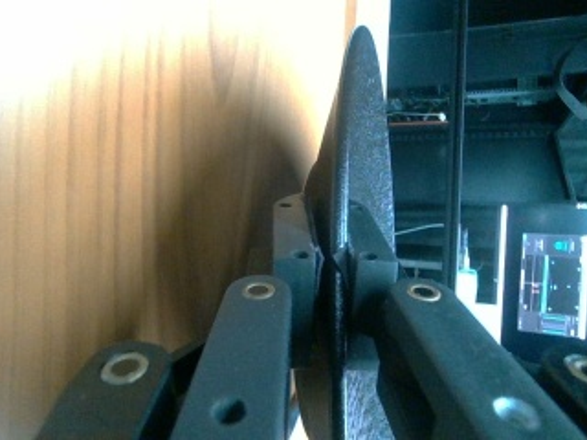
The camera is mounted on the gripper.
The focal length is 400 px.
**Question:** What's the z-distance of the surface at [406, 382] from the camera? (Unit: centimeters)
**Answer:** 7.0 centimeters

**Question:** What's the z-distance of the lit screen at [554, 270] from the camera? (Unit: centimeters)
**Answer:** 148.6 centimeters

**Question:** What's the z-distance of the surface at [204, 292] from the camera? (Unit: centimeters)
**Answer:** 15.7 centimeters

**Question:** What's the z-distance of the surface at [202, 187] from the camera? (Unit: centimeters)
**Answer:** 15.5 centimeters

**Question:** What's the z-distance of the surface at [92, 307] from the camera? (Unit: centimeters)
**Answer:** 11.1 centimeters

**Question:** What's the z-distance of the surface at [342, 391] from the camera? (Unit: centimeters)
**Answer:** 8.5 centimeters

